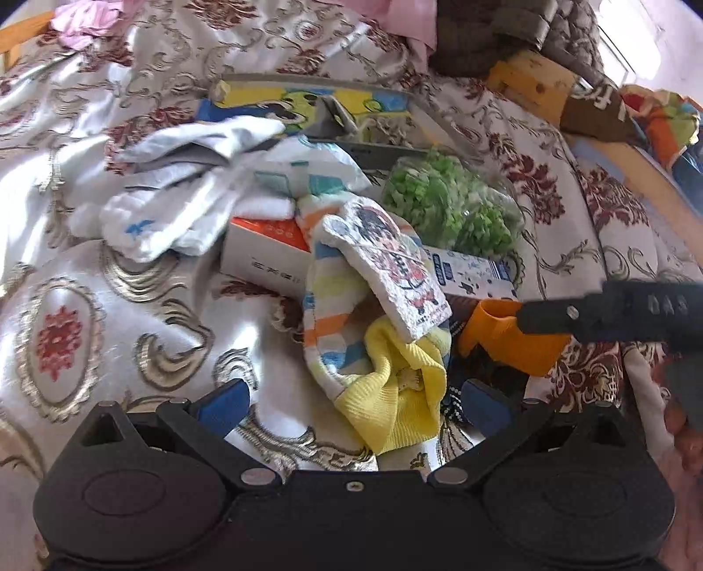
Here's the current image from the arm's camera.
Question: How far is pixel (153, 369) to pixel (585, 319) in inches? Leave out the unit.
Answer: 8.4

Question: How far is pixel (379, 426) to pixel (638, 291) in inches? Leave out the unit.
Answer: 5.6

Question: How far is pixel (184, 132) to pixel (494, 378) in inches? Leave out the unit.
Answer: 10.5

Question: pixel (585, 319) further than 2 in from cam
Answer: yes

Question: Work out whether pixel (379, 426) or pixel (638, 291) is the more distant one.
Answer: pixel (379, 426)

